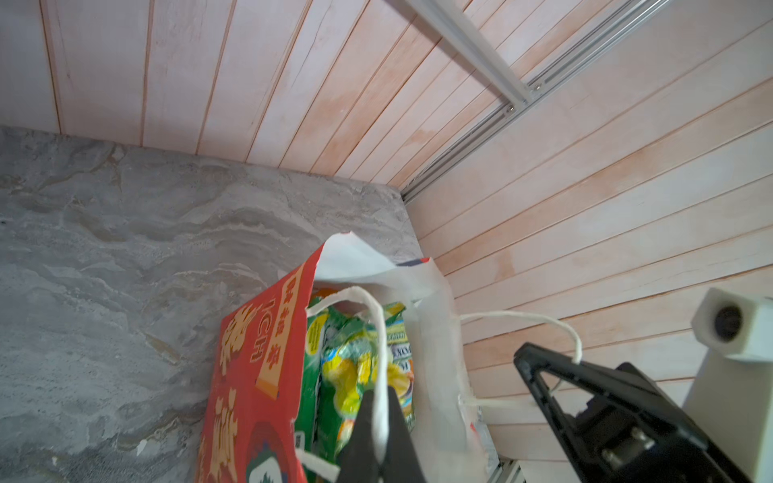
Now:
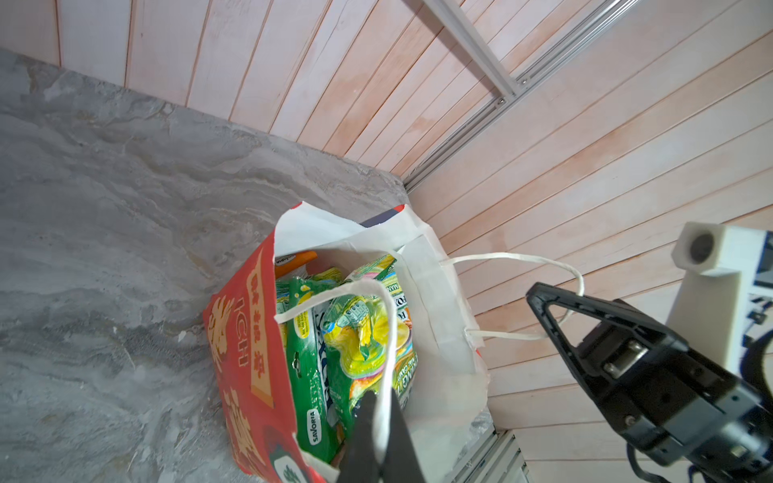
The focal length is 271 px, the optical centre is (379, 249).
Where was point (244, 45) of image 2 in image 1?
[201, 75]
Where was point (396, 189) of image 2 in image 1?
[393, 205]
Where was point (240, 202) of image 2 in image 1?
[212, 257]
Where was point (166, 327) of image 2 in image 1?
[122, 440]
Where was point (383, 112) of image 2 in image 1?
[375, 129]
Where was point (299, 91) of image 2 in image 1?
[275, 118]
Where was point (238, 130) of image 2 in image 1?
[208, 165]
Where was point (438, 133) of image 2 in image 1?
[439, 143]
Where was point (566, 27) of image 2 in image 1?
[590, 24]
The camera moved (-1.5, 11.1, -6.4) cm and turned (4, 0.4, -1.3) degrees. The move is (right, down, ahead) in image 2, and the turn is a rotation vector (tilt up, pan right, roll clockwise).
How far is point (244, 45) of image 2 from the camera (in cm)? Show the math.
Same point in image 1: (201, 75)
Lens distortion: small, but non-square pixels can throw off triangulation
Depth by eye ≈ 42.9 cm
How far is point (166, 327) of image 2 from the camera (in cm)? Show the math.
Same point in image 1: (122, 440)
Lens distortion: small, but non-square pixels can throw off triangulation
Depth by eye ≈ 32.9 cm
